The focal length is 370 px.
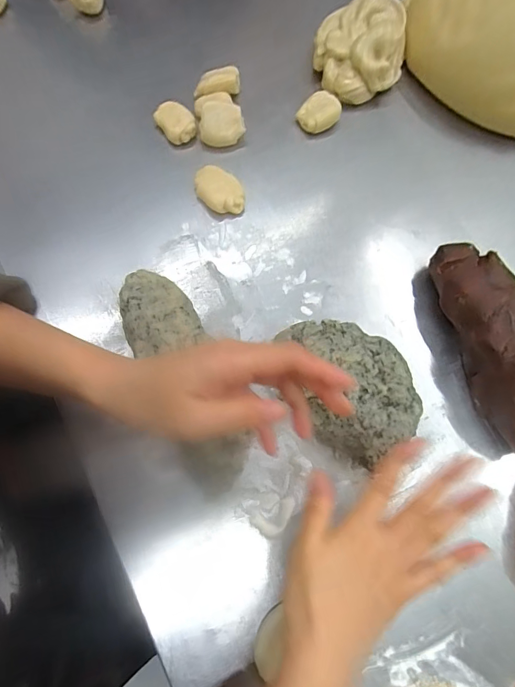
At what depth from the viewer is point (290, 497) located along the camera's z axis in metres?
0.31

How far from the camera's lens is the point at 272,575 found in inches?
11.37

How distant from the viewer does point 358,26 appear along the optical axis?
483 millimetres

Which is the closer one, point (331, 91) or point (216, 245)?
point (216, 245)

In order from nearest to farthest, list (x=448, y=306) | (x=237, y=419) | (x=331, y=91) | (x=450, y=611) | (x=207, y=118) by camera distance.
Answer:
1. (x=237, y=419)
2. (x=450, y=611)
3. (x=448, y=306)
4. (x=207, y=118)
5. (x=331, y=91)

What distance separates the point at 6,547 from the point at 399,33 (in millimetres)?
611

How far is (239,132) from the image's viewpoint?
0.44 m

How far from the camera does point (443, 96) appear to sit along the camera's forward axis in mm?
473

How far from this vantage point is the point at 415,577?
0.792ft

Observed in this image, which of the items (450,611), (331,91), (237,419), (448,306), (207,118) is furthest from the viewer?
(331,91)

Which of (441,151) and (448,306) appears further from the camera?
(441,151)

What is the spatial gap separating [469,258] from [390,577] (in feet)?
0.94

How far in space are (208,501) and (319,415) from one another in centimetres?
12.3

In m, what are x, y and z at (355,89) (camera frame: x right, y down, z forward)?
(0.104, -0.266, 0.469)

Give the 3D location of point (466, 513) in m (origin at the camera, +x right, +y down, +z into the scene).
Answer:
(0.139, 0.116, 0.243)

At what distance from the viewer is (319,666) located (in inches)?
7.62

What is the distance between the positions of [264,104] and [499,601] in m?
0.55

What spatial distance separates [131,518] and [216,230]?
292 mm

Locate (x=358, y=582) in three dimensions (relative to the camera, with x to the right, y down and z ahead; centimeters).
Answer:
(6.6, 15.7, 22.4)

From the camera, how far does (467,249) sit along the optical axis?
0.38 m

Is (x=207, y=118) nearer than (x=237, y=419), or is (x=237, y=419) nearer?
(x=237, y=419)

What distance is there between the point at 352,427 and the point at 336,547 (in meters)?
0.10

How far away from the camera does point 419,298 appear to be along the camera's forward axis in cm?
40.3
